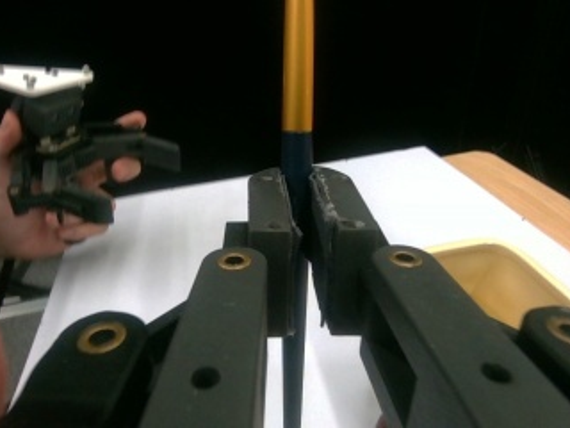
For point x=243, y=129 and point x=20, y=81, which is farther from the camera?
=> Point x=243, y=129 is the more distant one.
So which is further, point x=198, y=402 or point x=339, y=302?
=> Point x=339, y=302, it's more distant.
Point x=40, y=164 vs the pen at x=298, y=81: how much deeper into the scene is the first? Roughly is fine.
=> Around 0.21 metres, I think.
